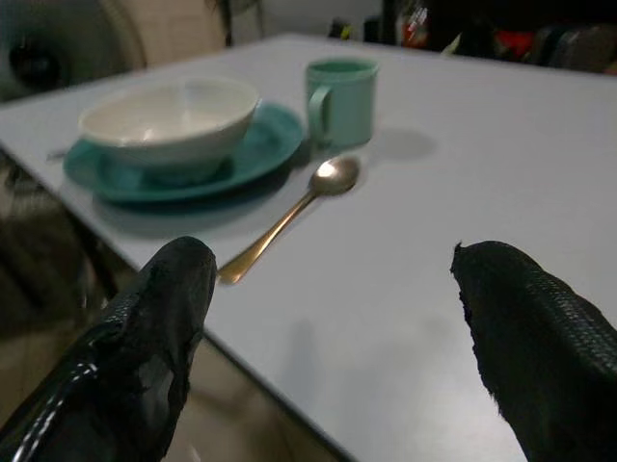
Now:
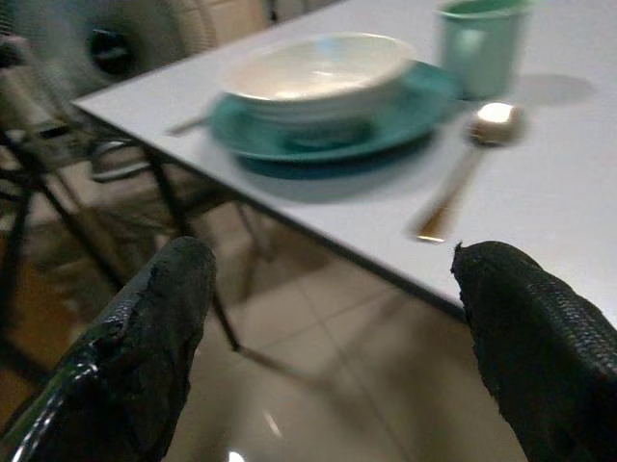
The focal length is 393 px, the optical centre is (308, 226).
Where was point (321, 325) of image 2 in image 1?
hidden
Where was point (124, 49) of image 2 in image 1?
[50, 61]
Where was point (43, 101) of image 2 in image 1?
out of view
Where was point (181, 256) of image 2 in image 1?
on the gripper
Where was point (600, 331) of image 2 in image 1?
on the gripper
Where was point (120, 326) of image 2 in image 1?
on the gripper
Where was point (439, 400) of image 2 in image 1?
hidden
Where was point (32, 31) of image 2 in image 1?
out of view
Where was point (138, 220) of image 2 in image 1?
[50, 236]
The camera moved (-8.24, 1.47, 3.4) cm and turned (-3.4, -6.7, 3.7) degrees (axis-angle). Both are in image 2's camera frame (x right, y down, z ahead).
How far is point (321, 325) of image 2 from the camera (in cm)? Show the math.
Same point in image 1: hidden, so can't triangulate
Estimated depth ≈ 101.3 cm
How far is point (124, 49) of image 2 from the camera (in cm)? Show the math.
Same point in image 1: (50, 61)
Lens distortion: small
Corrected for the turn = (50, 61) rotated by (3.4, 6.7, -3.7) degrees = (96, 60)
Shift in x = 96 - 124 = -28 px
Pixels from centre = 96 - 308 = -212 px
Depth = (focal length * move right - pixels from centre * move ahead) / shift = (393 * (-8.24) - (-212) * 3.4) / (-28) = (-3238.32 - (-720.8)) / (-28) = -2517.52 / (-28) = 89.9 cm
